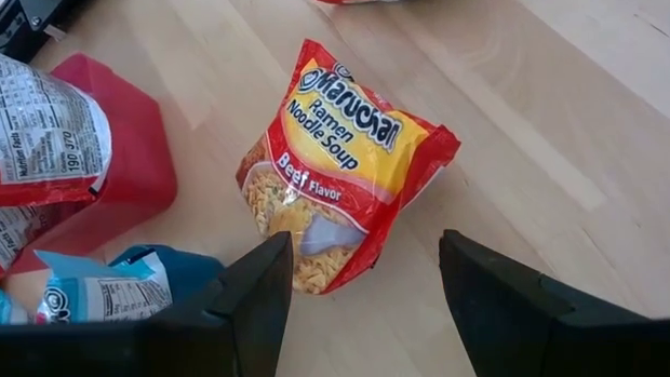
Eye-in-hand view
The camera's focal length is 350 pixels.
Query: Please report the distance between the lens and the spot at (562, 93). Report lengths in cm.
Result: 19.9cm.
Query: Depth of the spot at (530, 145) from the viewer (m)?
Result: 0.202m.
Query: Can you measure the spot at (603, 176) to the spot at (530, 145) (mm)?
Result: 40mm.
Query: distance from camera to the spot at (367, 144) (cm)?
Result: 17.8cm.
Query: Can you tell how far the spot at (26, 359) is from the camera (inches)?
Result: 1.3in.
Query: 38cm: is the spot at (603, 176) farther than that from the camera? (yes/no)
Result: No.
